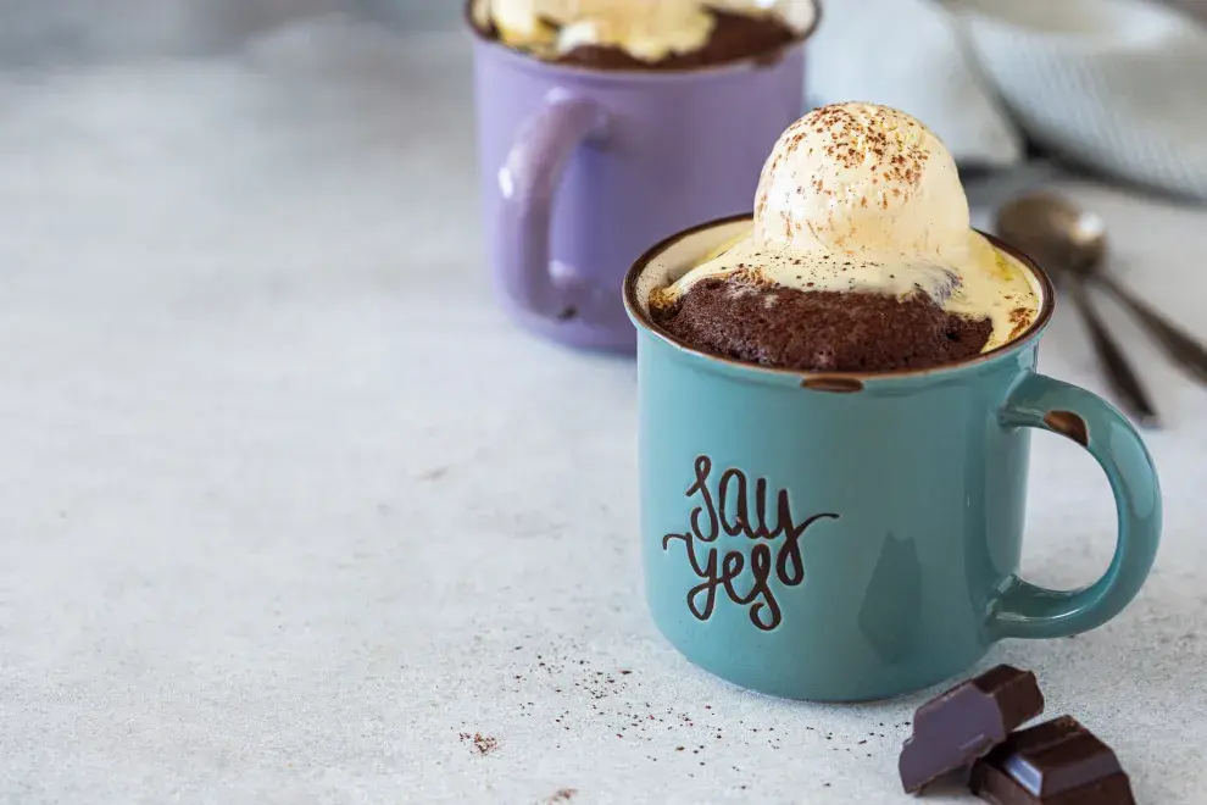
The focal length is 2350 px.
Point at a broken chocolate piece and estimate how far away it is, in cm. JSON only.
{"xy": [967, 723], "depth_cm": 45.4}
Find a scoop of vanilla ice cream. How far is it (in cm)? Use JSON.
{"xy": [871, 221], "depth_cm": 49.0}
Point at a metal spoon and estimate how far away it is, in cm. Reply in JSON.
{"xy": [1075, 261], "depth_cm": 70.7}
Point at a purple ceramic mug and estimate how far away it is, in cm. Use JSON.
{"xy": [612, 173], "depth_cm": 63.3}
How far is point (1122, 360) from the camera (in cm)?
65.0
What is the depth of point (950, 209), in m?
0.497
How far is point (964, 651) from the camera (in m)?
0.495
